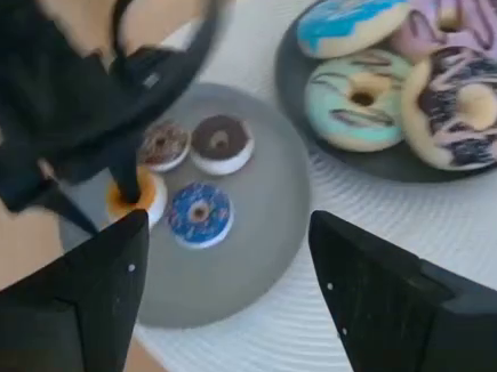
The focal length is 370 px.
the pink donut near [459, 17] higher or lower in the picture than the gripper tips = higher
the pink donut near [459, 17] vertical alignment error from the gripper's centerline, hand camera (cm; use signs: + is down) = -7
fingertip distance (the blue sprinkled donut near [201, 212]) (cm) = 16
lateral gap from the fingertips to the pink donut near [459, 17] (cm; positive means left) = -19
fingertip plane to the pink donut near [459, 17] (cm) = 21
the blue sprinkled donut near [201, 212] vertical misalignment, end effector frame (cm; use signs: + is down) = 7
